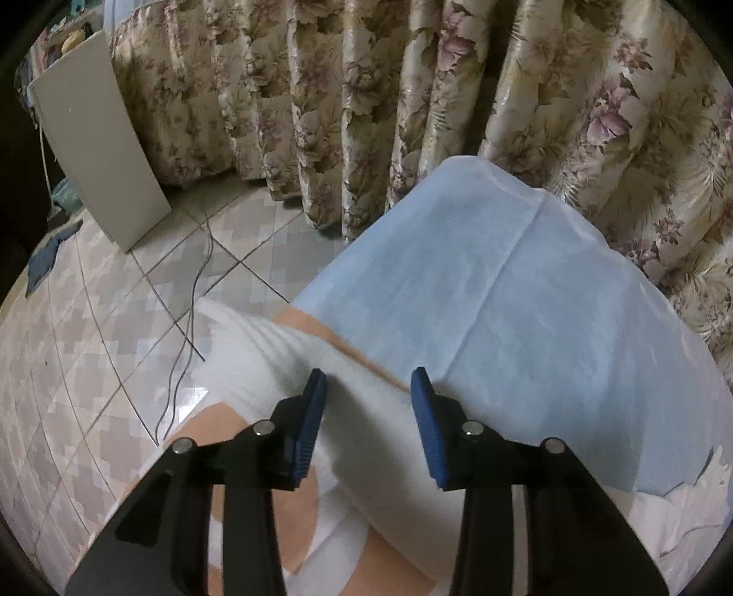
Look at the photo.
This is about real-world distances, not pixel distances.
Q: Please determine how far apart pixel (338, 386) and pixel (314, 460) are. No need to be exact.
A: 0.04 m
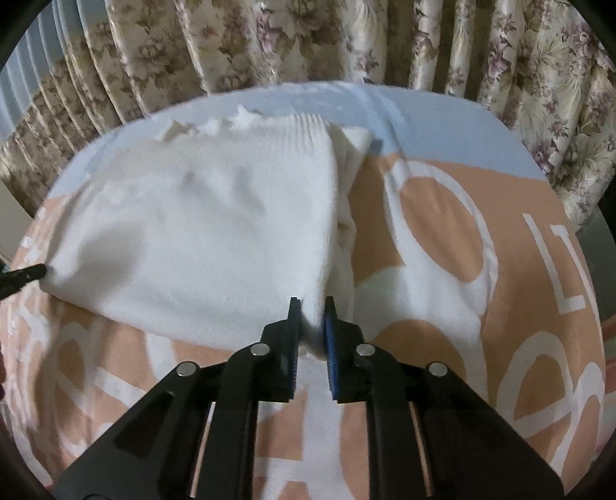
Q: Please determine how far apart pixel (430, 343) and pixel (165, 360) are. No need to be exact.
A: 0.17 m
